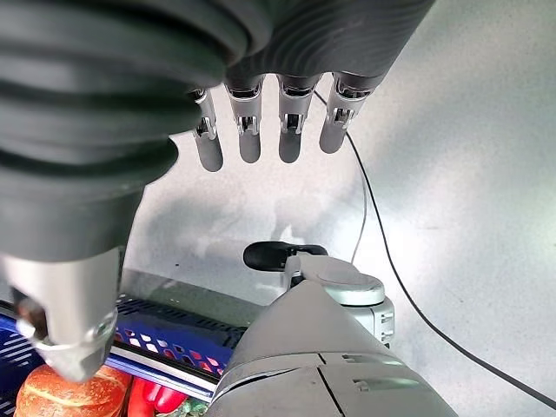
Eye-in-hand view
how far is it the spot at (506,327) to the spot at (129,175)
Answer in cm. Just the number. 82
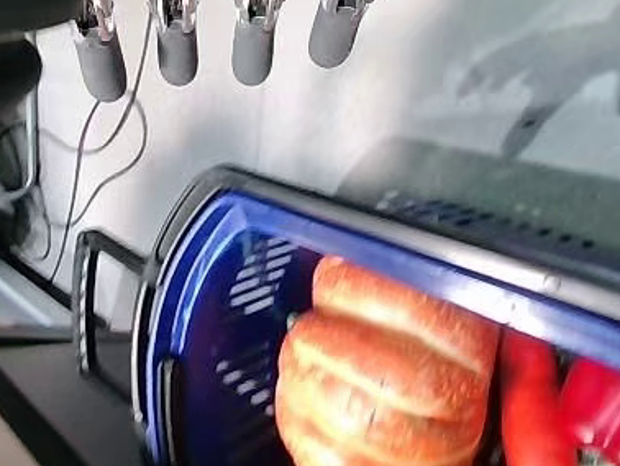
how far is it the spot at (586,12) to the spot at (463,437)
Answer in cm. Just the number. 42
